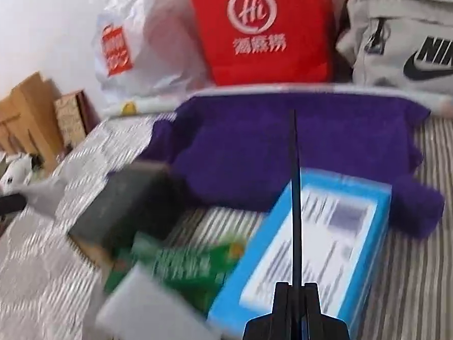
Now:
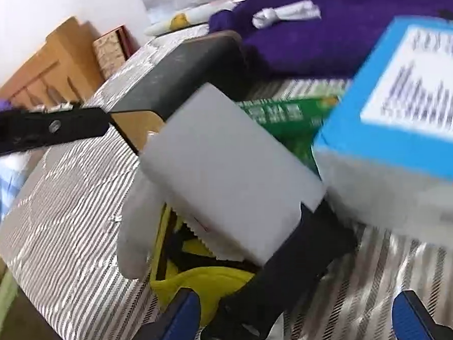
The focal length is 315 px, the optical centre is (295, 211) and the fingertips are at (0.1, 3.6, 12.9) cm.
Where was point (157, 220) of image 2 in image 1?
out of view
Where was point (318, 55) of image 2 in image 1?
[235, 193]
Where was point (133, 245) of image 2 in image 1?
out of view
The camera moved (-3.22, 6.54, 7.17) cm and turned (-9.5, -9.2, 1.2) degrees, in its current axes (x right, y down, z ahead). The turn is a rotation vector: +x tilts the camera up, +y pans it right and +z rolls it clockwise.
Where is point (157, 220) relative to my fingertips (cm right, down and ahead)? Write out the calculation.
Same point in image 1: out of view, so can't triangulate
Depth by eye ≈ 17.3 cm
Right of the camera ≈ -8.1 cm
Down from the camera ≈ 0.5 cm
Offset = (right, down, depth) - fingertips = (-8.1, 0.5, 17.3) - (0.1, 3.6, 12.9) = (-8.2, -3.1, 4.4) cm
Would closing now pinch that exact spot? no
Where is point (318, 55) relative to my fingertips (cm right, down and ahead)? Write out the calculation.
Same point in image 1: (235, 193)
Lens distortion: too large to triangulate
Depth by eye ≈ 24.9 cm
Right of the camera ≈ 1.9 cm
Down from the camera ≈ -13.6 cm
Offset = (right, down, depth) - fingertips = (1.9, -13.6, 24.9) - (0.1, 3.6, 12.9) = (1.8, -17.2, 12.0) cm
Would closing now pinch that exact spot? no
